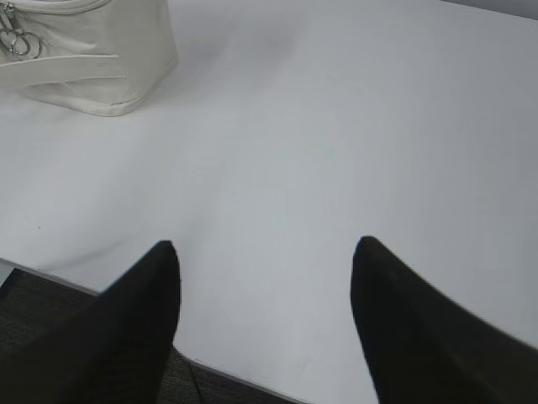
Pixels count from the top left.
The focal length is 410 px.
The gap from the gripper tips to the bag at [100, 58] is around 35.0 cm.
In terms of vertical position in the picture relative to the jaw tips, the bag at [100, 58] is further up.
